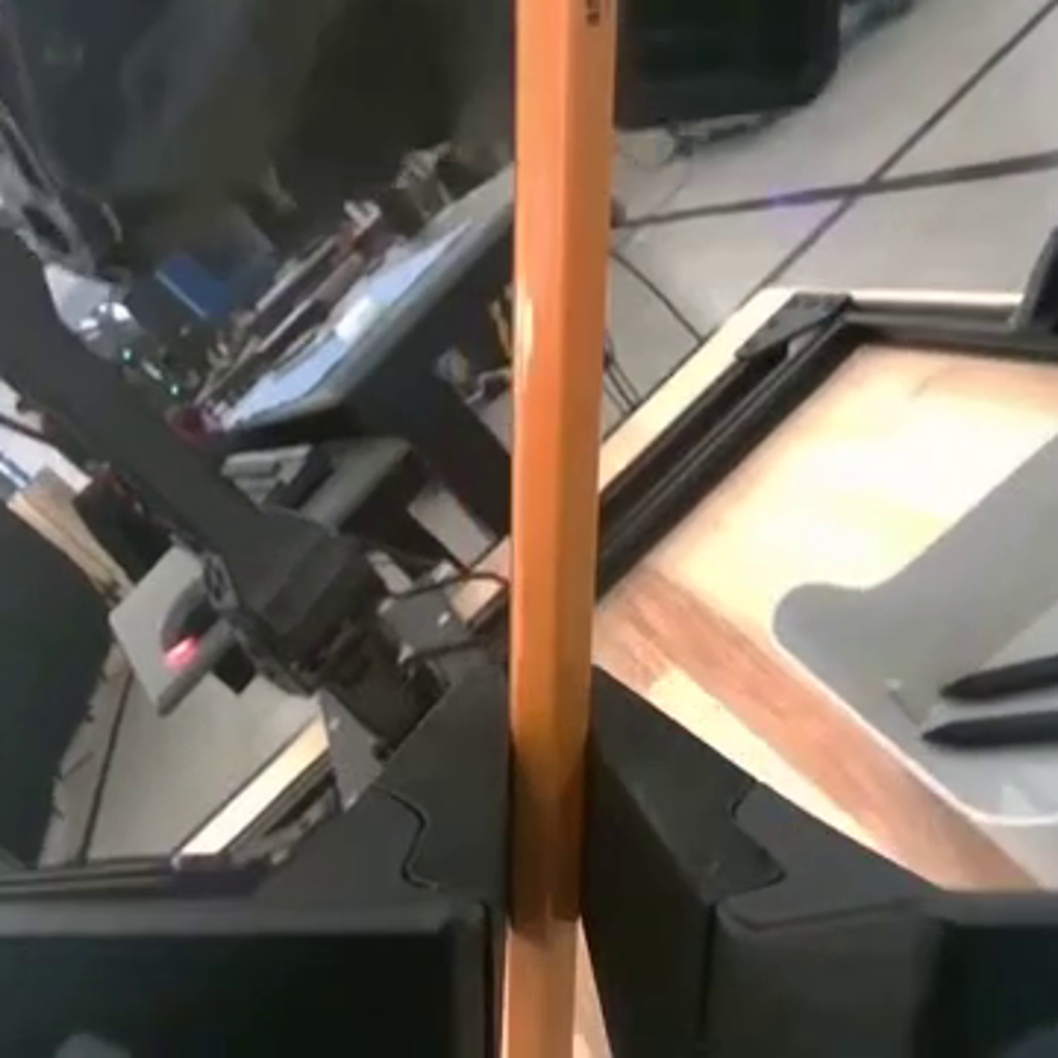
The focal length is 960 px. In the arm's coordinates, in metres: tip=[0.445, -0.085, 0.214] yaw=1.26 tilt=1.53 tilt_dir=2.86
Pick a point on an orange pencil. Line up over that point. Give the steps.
Orange pencil: at (548, 442)
Spot straight below the gripper: below the image
Offset right in the image ~ 0.022 m
Offset up in the image ~ -0.015 m, ignoring height (the point only appears above the landing spot because of the viewpoint)
Image right, in the arm's axes = (cos(yaw), sin(yaw)) = (cos(1.26), sin(1.26)) = (0.306, 0.952)
Image up, in the arm's axes = (-sin(yaw), cos(yaw)) = (-0.952, 0.306)
Move = offset right * image right + offset up * image up = 0.022 * (0.306, 0.952) + (-0.015) * (-0.952, 0.306) = (0.021, 0.016) m
Target = tip + move = (0.445, -0.085) + (0.021, 0.016) = (0.466, -0.069) m
Length of the move = sqrt(0.021**2 + 0.016**2) = 0.026 m
Lined up already (within 0.02 m)? 0.026 >= 0.02, so no
